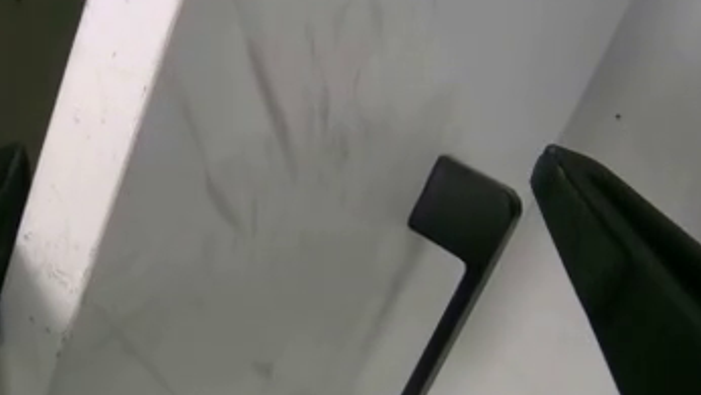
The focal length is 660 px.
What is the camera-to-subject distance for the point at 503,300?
257 millimetres

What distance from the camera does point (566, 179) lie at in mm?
124

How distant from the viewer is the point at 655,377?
3.97 inches

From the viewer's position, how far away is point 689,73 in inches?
9.04

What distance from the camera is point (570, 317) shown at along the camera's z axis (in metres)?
0.246

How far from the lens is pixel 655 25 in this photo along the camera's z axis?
0.233 metres

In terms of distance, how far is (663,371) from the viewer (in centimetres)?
9.8

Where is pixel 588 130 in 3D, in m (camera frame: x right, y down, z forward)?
(0.079, -0.022, 0.242)

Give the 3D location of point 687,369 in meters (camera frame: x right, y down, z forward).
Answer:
(0.043, 0.022, 0.094)

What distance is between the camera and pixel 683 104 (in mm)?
231

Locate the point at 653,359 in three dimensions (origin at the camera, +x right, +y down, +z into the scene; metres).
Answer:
(0.042, 0.023, 0.101)

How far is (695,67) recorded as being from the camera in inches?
9.01
